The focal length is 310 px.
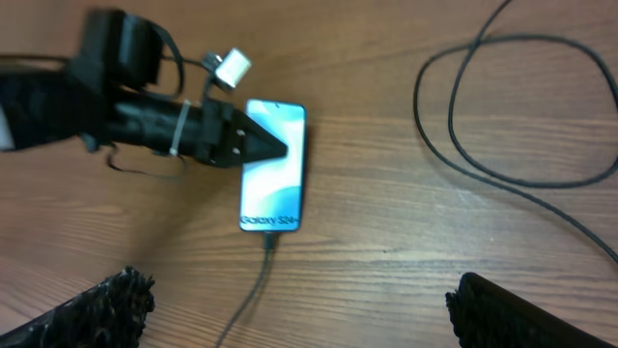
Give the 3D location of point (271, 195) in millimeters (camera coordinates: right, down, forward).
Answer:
(-43, 29, 396)

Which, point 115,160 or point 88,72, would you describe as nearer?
point 88,72

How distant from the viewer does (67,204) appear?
22.23 inches

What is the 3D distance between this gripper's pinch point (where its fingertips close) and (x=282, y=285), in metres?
0.31

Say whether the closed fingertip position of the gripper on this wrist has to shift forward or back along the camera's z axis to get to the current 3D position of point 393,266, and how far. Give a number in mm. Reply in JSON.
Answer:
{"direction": "forward", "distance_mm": 253}

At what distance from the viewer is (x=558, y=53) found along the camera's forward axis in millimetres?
358

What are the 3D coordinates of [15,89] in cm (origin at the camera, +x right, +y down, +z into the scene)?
(-21.0, -6.0, 22.4)

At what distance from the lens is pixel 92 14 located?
285 millimetres

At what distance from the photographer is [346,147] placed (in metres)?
0.41

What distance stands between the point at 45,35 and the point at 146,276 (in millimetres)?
750

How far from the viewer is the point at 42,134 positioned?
244 millimetres

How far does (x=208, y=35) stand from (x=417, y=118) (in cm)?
42.1

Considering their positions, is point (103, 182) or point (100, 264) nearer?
point (100, 264)

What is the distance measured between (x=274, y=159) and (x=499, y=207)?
0.841 feet

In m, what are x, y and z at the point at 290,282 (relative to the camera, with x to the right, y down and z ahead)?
(-0.020, 0.134, 0.381)

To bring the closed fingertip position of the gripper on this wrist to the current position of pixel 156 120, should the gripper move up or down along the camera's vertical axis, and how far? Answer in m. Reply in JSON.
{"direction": "up", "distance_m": 0.088}

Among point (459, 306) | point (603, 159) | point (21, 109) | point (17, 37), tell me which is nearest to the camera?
point (459, 306)

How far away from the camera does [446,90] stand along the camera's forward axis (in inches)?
15.34

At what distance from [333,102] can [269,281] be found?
25.3 centimetres

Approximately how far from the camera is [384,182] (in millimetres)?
380

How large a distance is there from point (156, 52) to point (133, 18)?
0.113 feet

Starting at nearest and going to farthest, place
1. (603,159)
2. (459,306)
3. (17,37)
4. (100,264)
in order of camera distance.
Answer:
(459,306) < (603,159) < (100,264) < (17,37)

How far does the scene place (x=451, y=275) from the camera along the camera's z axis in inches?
12.83

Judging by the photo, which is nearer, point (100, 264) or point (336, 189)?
point (336, 189)

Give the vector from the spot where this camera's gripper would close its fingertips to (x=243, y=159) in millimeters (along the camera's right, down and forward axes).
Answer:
(-71, -50, 261)

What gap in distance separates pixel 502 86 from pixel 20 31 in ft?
3.81

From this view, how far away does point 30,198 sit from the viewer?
1.988ft
